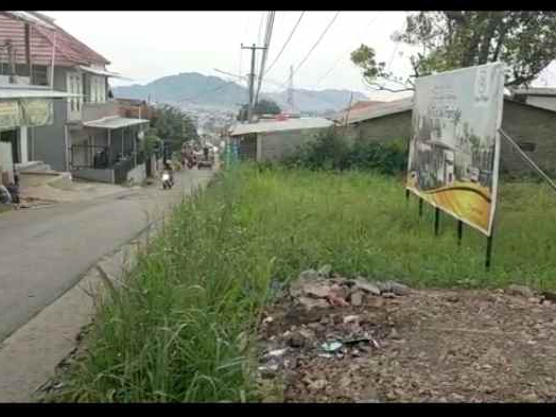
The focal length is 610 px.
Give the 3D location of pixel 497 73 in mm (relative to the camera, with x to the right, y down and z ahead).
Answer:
(2089, -1285, 5764)

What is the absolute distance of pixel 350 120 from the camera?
20.4 m

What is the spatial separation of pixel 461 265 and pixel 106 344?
3.74 m

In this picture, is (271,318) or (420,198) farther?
(420,198)

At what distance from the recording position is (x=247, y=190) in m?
11.5

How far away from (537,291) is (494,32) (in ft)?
48.8

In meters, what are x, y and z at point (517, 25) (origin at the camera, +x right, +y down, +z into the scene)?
(7.08, -5.40, 17.88)

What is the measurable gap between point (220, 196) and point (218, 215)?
208cm

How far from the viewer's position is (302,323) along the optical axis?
4313 millimetres

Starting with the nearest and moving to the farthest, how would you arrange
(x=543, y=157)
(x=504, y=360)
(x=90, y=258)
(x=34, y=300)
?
(x=504, y=360) → (x=34, y=300) → (x=90, y=258) → (x=543, y=157)

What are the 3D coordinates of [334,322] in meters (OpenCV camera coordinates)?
(0.40, 0.80, 4.30)

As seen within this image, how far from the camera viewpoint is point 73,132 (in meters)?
28.4

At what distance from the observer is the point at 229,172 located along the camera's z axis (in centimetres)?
1159

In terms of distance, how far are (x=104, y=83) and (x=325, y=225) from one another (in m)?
28.8

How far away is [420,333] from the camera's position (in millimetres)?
4108

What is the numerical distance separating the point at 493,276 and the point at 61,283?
4.26 meters

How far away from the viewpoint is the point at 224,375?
3.08 m

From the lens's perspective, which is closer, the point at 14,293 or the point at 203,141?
the point at 14,293

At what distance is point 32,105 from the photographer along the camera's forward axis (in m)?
20.4

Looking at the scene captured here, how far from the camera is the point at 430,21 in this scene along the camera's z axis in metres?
19.6

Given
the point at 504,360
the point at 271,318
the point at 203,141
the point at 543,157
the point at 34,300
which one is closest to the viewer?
the point at 504,360

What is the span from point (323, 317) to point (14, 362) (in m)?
2.07

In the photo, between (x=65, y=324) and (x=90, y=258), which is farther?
(x=90, y=258)
